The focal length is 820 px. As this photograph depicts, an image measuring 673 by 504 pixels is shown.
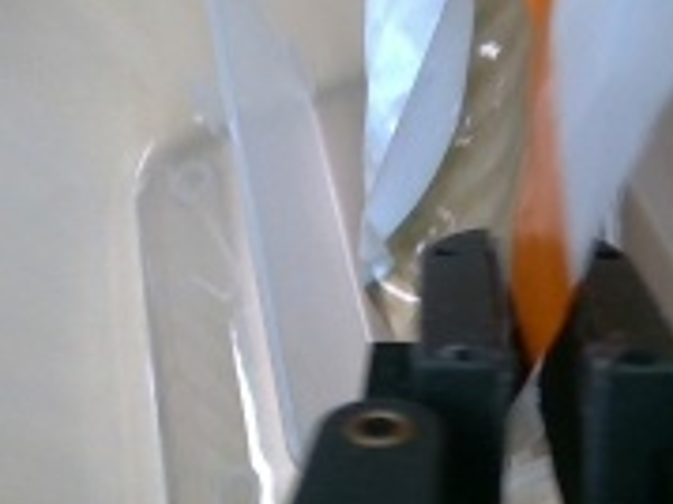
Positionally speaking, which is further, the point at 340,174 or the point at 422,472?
the point at 340,174

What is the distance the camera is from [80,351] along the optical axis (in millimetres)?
201

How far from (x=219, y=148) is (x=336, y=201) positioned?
0.041 meters

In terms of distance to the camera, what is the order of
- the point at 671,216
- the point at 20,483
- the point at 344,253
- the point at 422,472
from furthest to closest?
the point at 344,253
the point at 671,216
the point at 20,483
the point at 422,472

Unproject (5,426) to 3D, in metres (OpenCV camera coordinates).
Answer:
(-0.061, 0.033, 0.162)

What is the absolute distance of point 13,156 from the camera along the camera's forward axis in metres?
0.194

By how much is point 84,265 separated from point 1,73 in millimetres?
50

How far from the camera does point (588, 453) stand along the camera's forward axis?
0.072m

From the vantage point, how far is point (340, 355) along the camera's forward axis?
0.195m

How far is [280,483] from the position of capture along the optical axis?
0.186m

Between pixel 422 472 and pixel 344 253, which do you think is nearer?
pixel 422 472

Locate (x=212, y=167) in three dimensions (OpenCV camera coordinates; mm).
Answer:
(-34, -24, 233)

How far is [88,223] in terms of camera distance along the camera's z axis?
0.222 metres

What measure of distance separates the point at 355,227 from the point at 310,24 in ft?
0.182

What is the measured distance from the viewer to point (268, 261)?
0.214 metres

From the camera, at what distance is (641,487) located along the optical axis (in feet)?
0.235

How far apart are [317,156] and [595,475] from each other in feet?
0.530

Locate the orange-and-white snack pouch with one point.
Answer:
[543,69]
